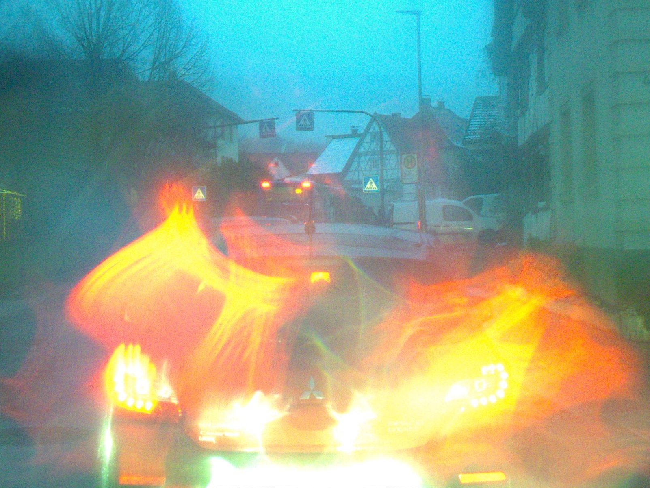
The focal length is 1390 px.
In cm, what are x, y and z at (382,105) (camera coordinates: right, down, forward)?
(263, -621, 6302)

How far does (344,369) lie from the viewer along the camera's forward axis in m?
4.92

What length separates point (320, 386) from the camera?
194 inches

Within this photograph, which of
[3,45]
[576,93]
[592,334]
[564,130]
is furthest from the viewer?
[3,45]

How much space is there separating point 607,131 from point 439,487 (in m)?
15.4

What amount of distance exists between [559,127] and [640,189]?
10.1 m

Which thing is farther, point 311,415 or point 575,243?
point 575,243

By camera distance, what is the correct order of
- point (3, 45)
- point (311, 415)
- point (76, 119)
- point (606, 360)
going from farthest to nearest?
point (76, 119), point (3, 45), point (606, 360), point (311, 415)

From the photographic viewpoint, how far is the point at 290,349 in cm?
488

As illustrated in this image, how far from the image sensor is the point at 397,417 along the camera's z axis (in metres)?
4.91

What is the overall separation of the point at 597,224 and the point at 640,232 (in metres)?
3.12

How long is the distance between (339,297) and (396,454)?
601 mm

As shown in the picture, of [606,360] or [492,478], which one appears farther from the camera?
[606,360]

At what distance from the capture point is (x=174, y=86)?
47638 millimetres

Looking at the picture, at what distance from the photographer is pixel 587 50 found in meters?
20.4

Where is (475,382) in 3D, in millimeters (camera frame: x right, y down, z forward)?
(539, 494, 4992)

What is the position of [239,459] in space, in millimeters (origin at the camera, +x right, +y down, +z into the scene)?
(-301, 748, 4872)

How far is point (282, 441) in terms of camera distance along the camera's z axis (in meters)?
4.90

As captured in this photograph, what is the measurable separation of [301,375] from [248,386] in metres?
0.19

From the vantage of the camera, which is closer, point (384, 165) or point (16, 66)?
point (16, 66)

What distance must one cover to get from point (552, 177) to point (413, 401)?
2264cm

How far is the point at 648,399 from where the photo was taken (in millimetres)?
11021

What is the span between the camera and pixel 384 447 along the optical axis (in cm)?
489
